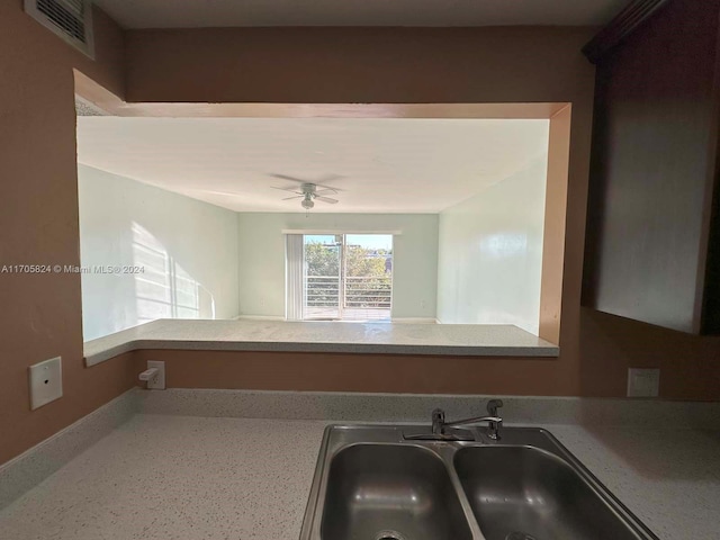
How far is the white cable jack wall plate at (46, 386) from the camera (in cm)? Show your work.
Opposite edges: (60, 356), (31, 409)
Physical span ~ 16.2 cm
Apparent span = sqrt((60 - 31)**2 + (409 - 356)**2) = 60 px
Focal length ~ 310 px
Distance from the camera = focal length * physical span / apparent span = 310 * 16.2 / 60 = 83.7 cm
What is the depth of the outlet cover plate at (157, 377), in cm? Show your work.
Opposite edges: (156, 360), (156, 389)
Physical span ~ 11.1 cm
Apparent span = 389 - 360 = 29 px
Distance from the camera = focal length * physical span / apparent span = 310 * 11.1 / 29 = 118.7 cm
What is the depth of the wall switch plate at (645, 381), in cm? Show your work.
Opposite edges: (627, 382), (659, 382)
Physical span ~ 11.8 cm
Apparent span = 659 - 627 = 32 px
Distance from the camera = focal length * physical span / apparent span = 310 * 11.8 / 32 = 114.3 cm
